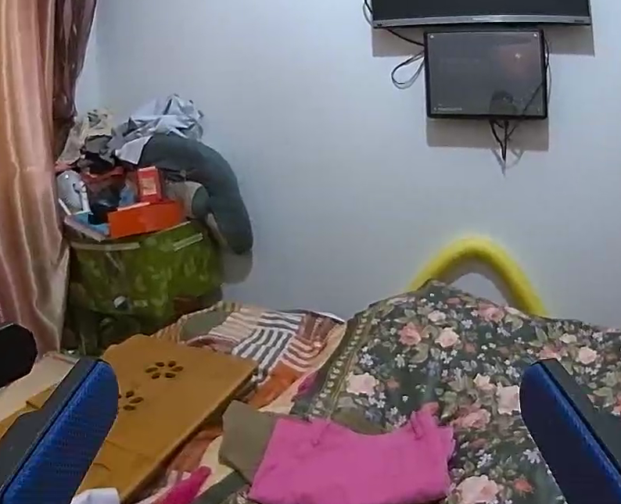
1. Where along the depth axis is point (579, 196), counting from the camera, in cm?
144.7 centimetres.
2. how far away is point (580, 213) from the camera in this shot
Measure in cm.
145.7 centimetres.
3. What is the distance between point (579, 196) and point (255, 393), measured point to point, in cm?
121.3 centimetres.
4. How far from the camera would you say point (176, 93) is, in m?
1.951 metres.
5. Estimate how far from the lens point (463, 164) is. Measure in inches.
62.2 inches.
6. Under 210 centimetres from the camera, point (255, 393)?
Yes.
